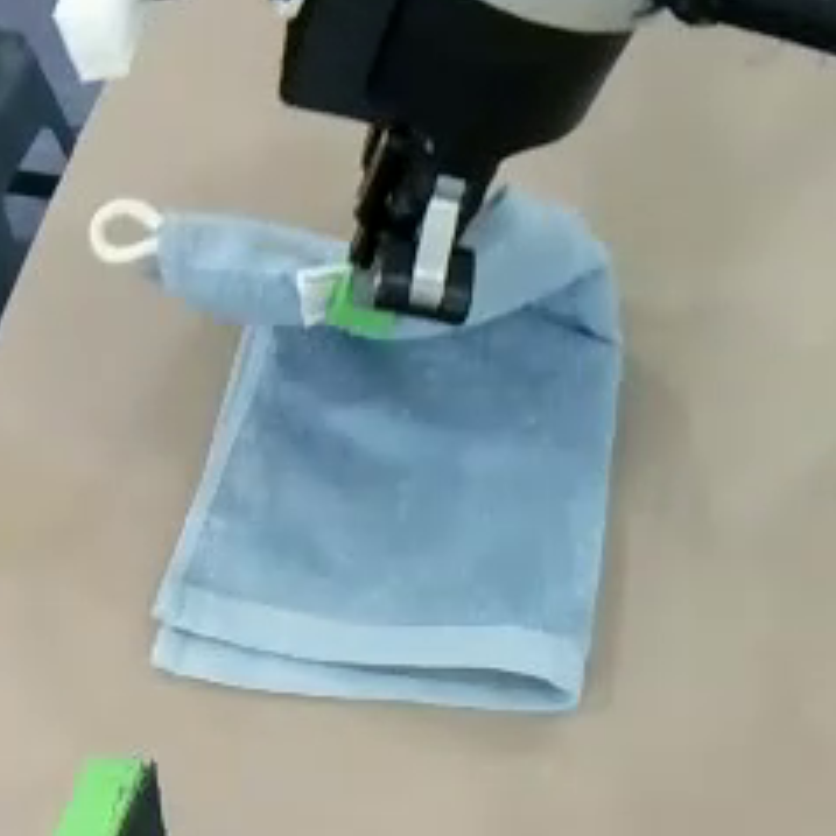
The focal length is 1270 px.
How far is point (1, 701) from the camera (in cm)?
46.0
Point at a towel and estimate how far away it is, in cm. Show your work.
Pixel: (393, 533)
Edge pixels: (213, 455), (612, 452)
Apparent size = √((612 − 213)² + (455 − 452)²) = 399 px
True size ≈ 16.8 cm
Distance = focal length × true size ÷ apparent size = 1270 × 16.8 ÷ 399 = 53.5 cm
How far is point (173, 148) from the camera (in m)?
0.636
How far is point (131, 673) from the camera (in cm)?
47.0
